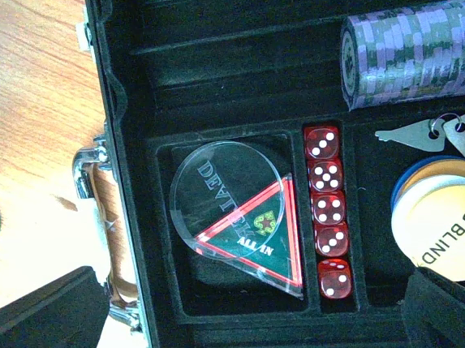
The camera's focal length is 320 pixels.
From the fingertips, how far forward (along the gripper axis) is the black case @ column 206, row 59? 10.0 cm.
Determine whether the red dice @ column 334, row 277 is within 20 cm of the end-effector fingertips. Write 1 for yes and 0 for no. 1
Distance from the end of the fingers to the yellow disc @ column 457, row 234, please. 10.8 cm.
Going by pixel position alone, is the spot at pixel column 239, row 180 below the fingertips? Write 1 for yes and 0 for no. 0.
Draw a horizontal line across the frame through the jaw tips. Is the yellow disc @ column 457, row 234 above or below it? Above.
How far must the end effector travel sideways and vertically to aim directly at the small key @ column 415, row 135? Right by 8.2 cm, up by 1.8 cm.
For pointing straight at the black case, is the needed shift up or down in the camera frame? Up.
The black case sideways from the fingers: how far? Left by 2.5 cm.
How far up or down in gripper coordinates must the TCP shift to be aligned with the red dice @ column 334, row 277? Down by 4.7 cm.
